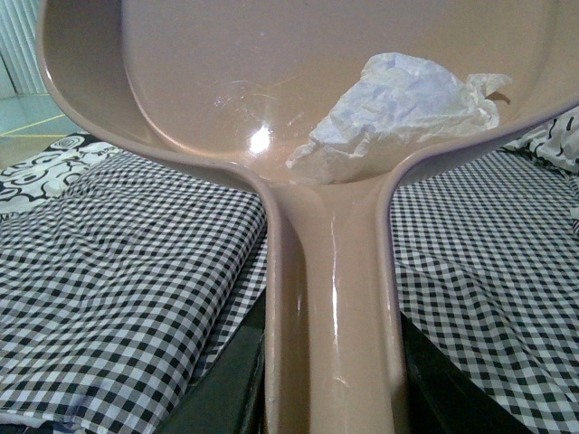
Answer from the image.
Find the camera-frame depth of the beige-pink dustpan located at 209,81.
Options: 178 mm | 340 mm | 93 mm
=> 178 mm
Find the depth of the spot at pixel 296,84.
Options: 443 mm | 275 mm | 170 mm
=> 170 mm
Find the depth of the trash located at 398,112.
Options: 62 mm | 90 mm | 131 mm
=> 131 mm
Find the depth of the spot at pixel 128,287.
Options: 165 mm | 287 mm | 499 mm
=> 499 mm
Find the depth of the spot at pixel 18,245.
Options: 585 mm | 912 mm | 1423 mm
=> 585 mm
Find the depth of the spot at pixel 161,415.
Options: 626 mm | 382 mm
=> 382 mm
